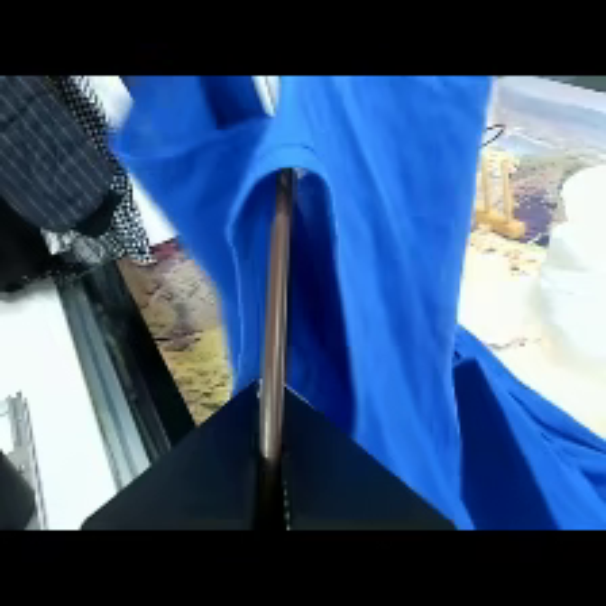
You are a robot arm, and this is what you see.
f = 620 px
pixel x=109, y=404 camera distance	77.4cm
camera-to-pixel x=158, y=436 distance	70.3cm
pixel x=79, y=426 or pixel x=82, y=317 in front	pixel x=79, y=426
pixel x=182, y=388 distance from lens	76.4cm
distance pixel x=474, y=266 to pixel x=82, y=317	58.9cm
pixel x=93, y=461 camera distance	70.2cm
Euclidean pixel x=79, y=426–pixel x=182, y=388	13.3cm
